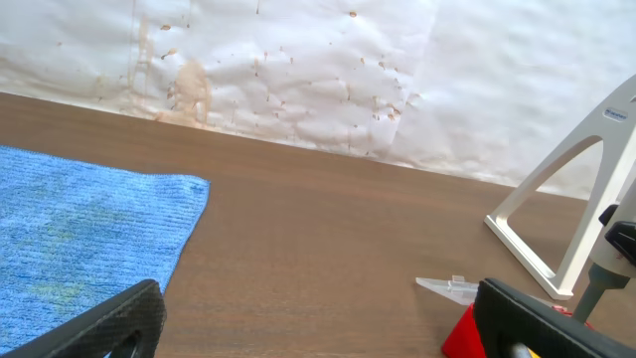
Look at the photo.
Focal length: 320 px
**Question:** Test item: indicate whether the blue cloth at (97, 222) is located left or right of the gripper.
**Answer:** That's left.

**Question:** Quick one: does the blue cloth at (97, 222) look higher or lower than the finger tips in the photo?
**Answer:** The blue cloth at (97, 222) is higher in the photo.

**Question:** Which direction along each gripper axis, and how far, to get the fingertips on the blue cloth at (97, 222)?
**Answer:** The gripper should go 23.1 centimeters to the left, 11.0 centimeters down and 18.8 centimeters forward.

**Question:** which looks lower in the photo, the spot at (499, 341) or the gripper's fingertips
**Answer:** In the photo, the spot at (499, 341) appears lower than the gripper's fingertips.

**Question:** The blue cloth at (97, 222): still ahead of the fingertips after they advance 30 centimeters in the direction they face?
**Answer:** No

